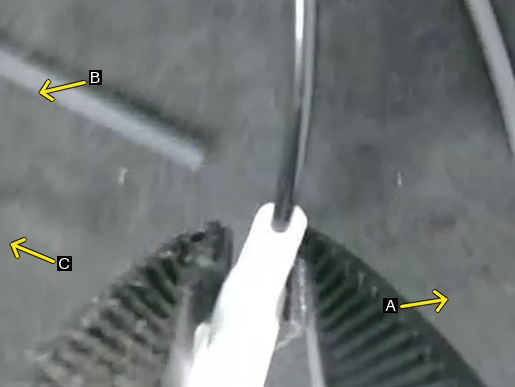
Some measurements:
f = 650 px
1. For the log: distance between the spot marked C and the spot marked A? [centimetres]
11.3
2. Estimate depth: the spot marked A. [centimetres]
17.4
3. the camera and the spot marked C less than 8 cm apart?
no
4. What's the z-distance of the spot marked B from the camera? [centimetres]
13.9
